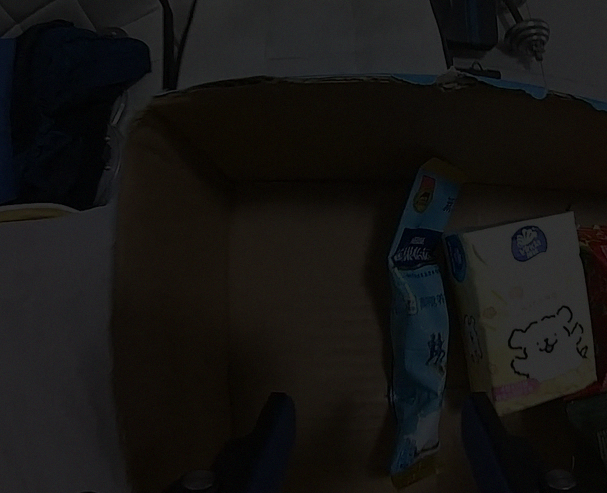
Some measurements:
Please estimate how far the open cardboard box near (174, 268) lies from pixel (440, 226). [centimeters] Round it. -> 12
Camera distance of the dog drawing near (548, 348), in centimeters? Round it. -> 15
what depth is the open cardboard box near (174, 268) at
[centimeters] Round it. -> 16
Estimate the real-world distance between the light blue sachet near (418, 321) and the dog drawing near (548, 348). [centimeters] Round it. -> 6
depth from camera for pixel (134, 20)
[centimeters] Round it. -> 68
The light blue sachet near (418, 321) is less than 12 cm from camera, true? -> No.
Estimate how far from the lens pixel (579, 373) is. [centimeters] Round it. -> 15
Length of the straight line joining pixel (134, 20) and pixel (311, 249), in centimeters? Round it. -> 76
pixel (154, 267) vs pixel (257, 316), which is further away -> pixel (257, 316)
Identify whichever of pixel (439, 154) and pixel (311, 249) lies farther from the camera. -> pixel (311, 249)
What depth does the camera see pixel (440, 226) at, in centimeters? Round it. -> 18
